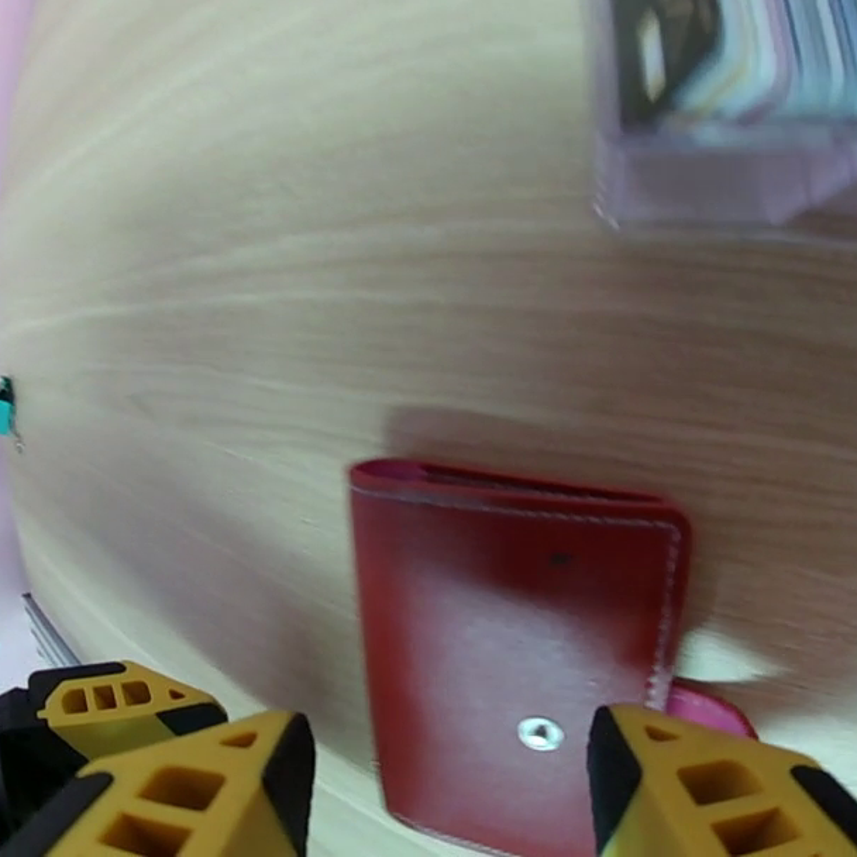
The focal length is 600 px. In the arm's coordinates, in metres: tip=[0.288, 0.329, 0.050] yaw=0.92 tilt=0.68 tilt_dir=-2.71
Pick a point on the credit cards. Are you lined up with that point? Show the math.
Credit cards: pixel (790, 55)
Spot straight below the gripper: (534, 667)
Error right in the picture ≈ 0.048 m
Error up in the picture ≈ 0.119 m
Picture right, in the arm's axes = (cos(yaw), sin(yaw)) = (cos(0.92), sin(0.92)) = (0.606, 0.796)
Picture up, in the arm's axes = (-sin(yaw), cos(yaw)) = (-0.796, 0.606)
Move = error right · picture right + error up · picture up = 0.048 · (0.606, 0.796) + 0.119 · (-0.796, 0.606) = (-0.066, 0.110) m
Target = tip + move = (0.288, 0.329) + (-0.066, 0.110) = (0.222, 0.439) m
Distance to move = √((-0.066)² + 0.110²) = 0.128 m
Lined up (within 0.02 m)? 0.128 ≥ 0.02, so no
